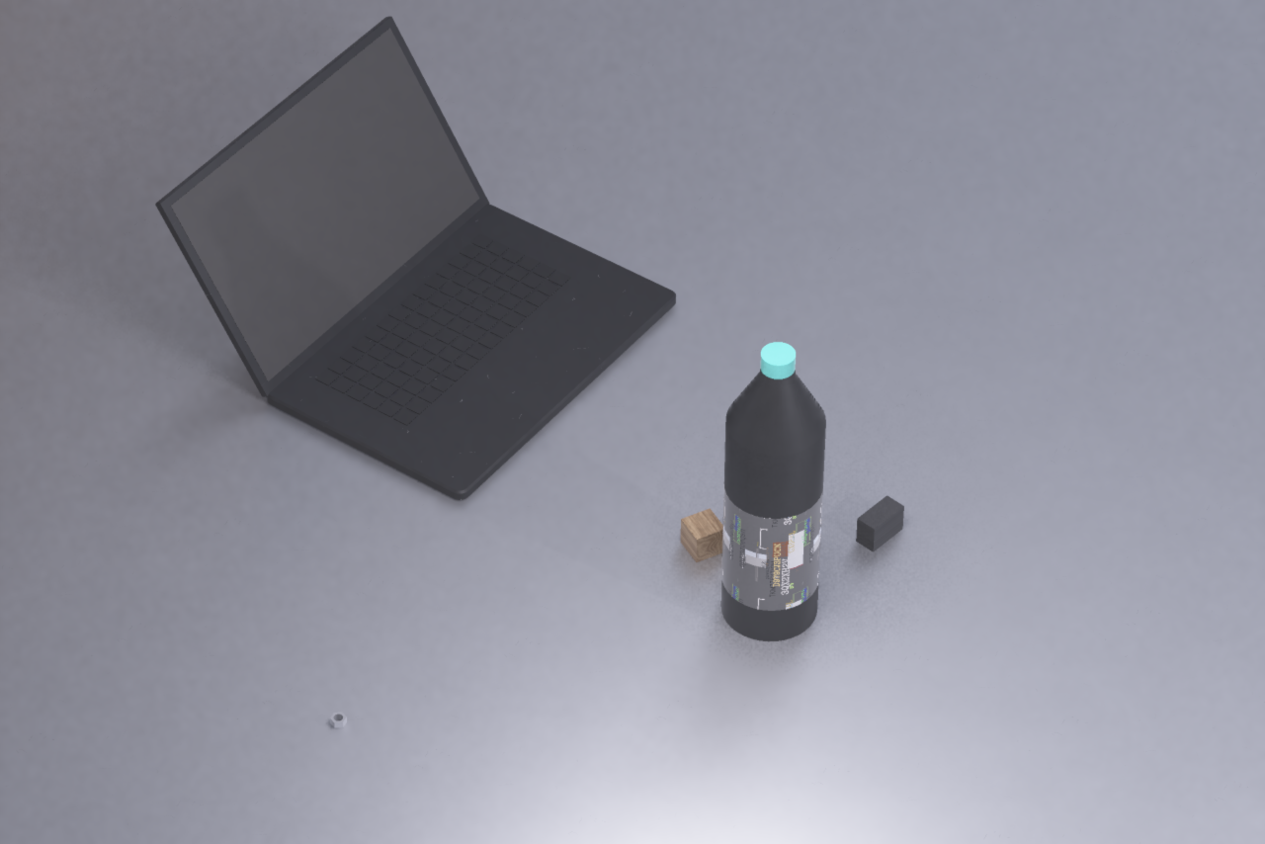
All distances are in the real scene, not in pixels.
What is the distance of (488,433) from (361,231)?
0.268 metres

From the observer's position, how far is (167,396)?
4.242 meters

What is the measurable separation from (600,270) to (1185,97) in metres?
0.669

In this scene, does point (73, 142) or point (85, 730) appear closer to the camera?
point (85, 730)

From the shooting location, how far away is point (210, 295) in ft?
13.741

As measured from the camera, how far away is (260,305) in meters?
4.227

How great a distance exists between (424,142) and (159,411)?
39.3 cm

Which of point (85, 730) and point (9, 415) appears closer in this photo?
point (85, 730)

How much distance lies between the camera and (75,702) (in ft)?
12.954

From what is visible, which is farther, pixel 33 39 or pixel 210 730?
pixel 33 39

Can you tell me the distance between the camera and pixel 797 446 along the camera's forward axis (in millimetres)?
3850

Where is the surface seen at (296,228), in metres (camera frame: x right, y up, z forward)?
(-0.323, 0.186, 4.263)

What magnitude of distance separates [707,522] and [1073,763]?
0.420 metres

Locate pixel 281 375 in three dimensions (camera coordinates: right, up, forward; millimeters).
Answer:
(-336, 45, 4240)

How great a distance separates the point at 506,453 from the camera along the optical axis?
13.683 feet

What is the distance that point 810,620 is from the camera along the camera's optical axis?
401.6 centimetres

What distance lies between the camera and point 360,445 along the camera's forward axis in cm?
418.1
